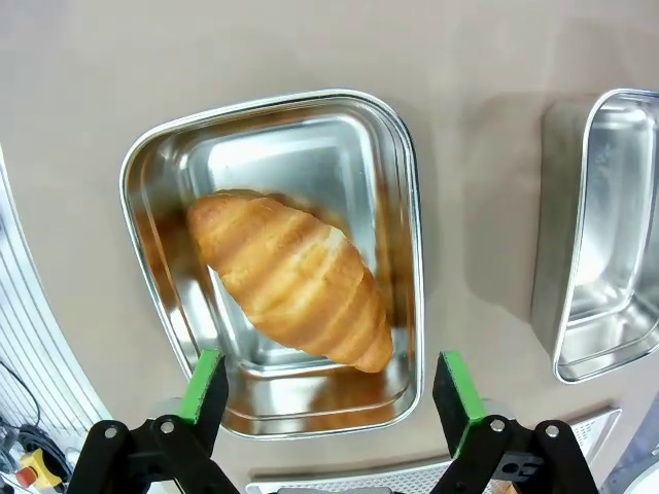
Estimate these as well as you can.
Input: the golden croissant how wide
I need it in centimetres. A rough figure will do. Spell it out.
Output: seven centimetres
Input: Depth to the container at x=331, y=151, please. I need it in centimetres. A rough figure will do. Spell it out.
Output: nineteen centimetres
